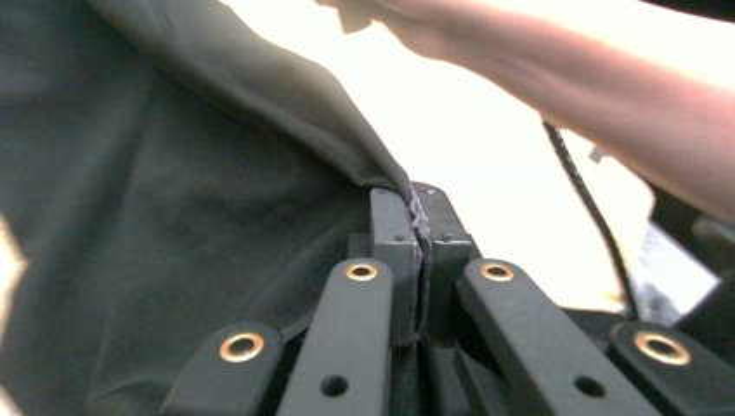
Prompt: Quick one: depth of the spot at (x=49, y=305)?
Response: 18.4cm

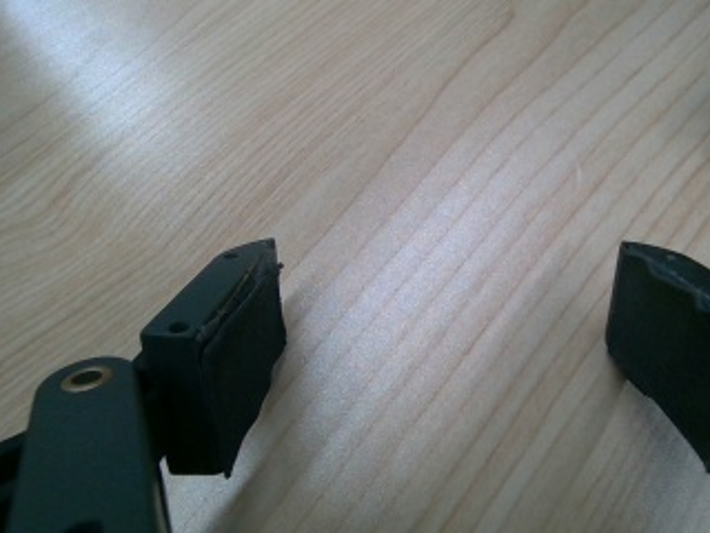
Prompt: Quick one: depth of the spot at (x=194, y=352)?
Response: 6.7cm

